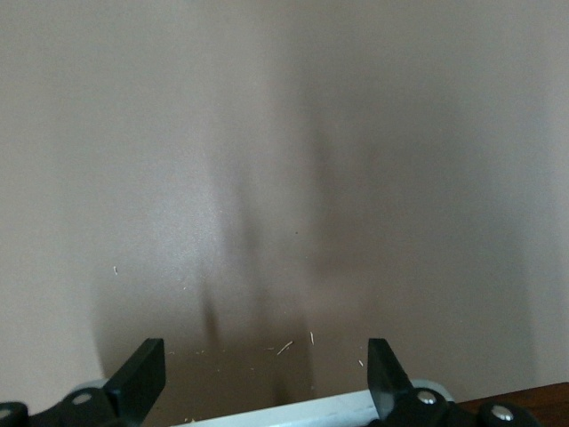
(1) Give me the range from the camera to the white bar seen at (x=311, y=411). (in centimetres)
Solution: About 14.9 centimetres.
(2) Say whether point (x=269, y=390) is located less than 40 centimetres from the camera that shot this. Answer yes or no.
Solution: Yes.
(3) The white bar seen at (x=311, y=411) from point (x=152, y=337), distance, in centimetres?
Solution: About 17.7 centimetres.
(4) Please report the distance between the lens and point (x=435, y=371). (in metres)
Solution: About 0.291 metres.
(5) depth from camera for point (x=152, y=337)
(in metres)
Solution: About 0.279 metres.
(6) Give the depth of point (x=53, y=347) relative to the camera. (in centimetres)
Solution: About 27.6 centimetres.
